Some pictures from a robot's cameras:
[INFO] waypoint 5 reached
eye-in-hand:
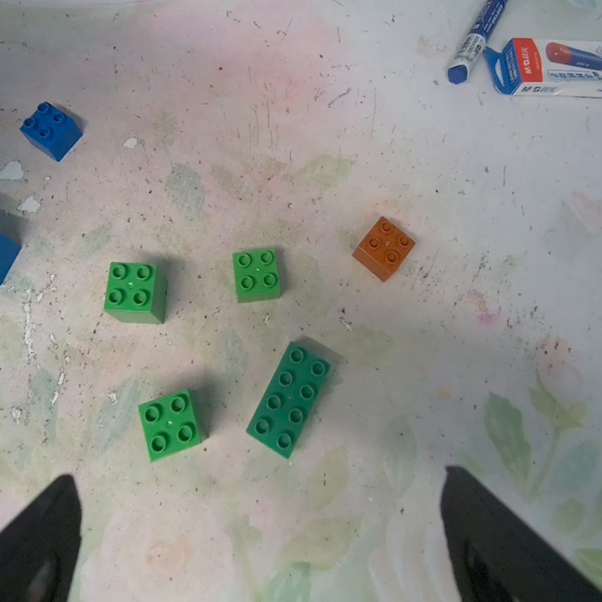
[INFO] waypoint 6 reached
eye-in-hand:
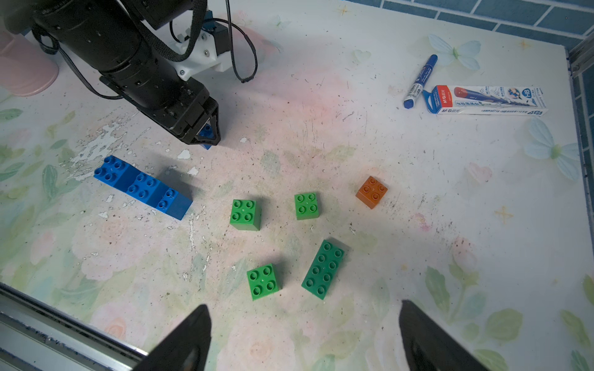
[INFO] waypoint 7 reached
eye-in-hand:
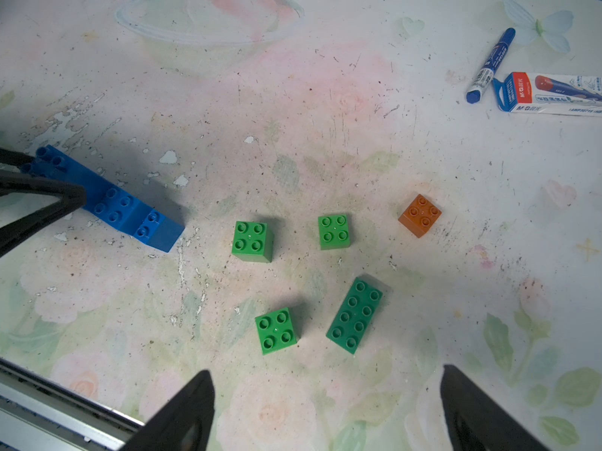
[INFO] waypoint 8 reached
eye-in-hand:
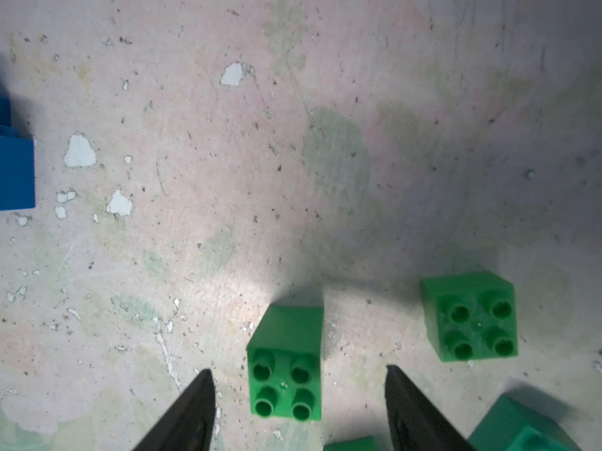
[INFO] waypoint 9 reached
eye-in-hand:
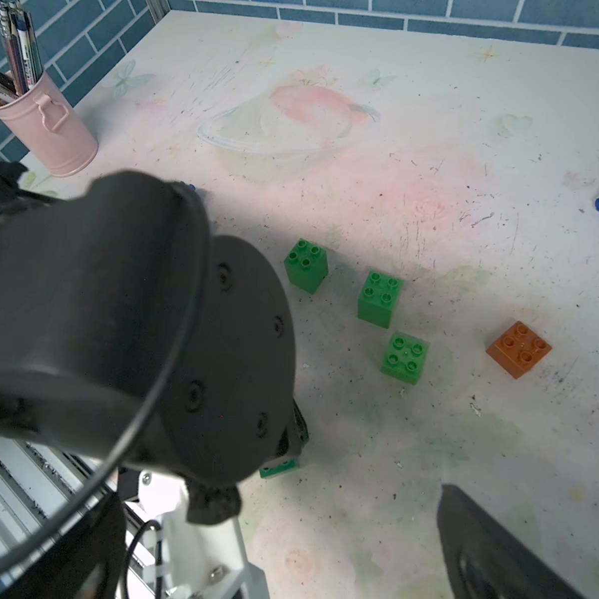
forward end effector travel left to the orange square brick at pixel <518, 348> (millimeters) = 177
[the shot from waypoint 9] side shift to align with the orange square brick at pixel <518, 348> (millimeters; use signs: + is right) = +203
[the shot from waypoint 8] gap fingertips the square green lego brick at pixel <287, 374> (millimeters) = 15
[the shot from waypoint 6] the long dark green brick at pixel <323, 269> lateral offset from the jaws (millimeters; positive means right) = +29
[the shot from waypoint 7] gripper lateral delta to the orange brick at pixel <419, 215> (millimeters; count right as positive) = +106
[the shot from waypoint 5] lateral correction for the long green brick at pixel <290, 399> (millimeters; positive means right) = +25
